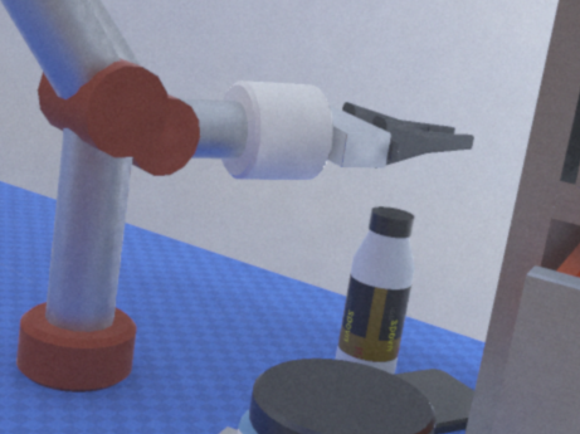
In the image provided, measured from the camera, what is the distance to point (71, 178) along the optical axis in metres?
0.591

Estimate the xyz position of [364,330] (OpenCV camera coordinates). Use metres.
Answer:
(0.051, 0.077, 0.682)

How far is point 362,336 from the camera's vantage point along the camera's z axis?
0.683 m

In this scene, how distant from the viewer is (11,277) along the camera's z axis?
0.778m

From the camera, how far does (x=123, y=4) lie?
1.286m

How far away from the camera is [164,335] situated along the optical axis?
716mm

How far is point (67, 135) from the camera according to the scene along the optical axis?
58.9cm

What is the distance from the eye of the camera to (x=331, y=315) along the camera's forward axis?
802 mm

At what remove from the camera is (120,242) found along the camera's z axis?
2.018 ft

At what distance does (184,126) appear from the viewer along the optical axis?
0.679 meters
